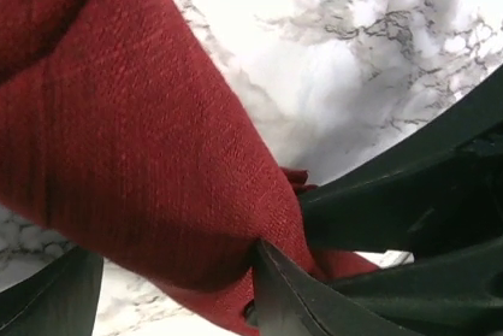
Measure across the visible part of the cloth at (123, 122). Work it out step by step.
Real size ≈ 5.4 cm
Edges: (5, 204), (211, 62)
Size in pixels = √((211 − 5)² + (204 − 62)²) = 250 px
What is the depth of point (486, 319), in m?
0.138
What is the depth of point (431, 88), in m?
0.240
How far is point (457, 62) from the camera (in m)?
0.242
